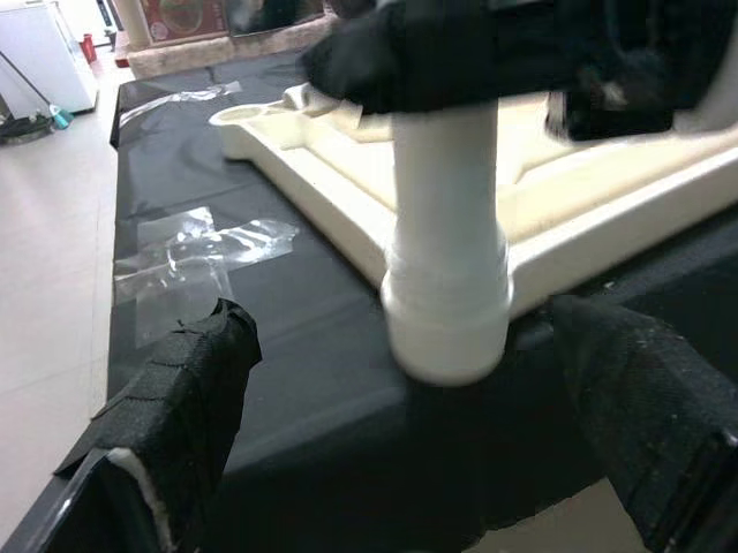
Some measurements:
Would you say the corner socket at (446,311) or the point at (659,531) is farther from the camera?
the corner socket at (446,311)

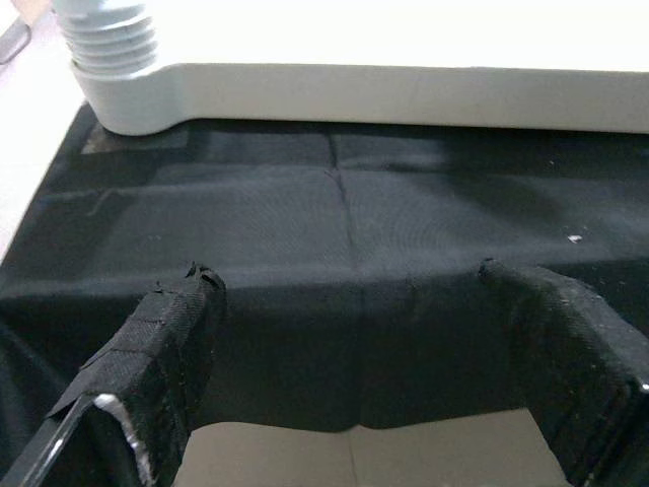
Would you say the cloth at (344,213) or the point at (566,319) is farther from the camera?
the cloth at (344,213)

